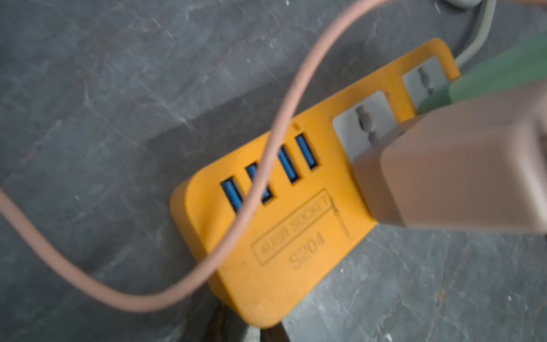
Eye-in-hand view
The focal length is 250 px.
| 3D dist the pink plug @ (464,177) to pixel (93,135) (inches) | 4.5 |
| which nearer the pink plug @ (464,177) vs pixel (160,67) | pink plug @ (464,177) |
| depth at pixel (209,84) (inches) | 4.2 |
| camera-nearest of pixel (165,213) and pixel (401,72) | pixel (165,213) |
| pixel (13,217) depth (inches) | 2.7 |
| true distance pixel (165,213) to pixel (77,1) (inches) | 3.2 |
